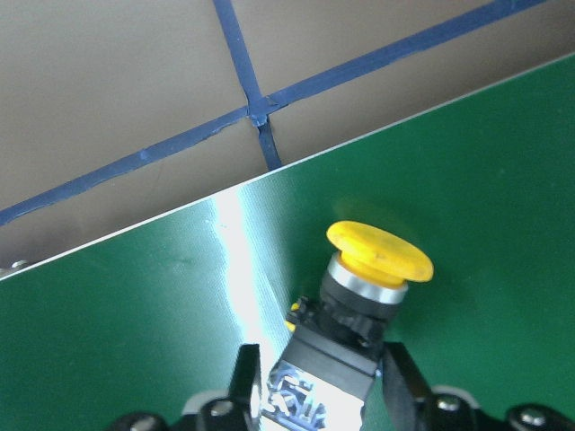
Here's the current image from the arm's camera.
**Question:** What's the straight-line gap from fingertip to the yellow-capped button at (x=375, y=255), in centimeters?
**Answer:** 5.0 centimeters

